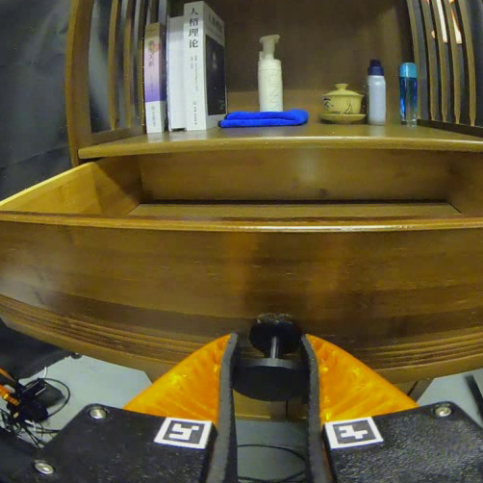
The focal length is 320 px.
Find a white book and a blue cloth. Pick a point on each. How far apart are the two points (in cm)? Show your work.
White book: pixel (177, 122), depth ≈ 50.4 cm
Blue cloth: pixel (292, 117), depth ≈ 49.3 cm
Offset across the image ≈ 19.5 cm
Depth offset = 50.4 − 49.3 = 1.1 cm
Distance = √(offset across the image² + depth offset²) = √(19.5² + 1.1²) = 19.5 cm
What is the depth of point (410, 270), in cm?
13.5
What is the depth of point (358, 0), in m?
0.52
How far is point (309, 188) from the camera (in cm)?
44.6
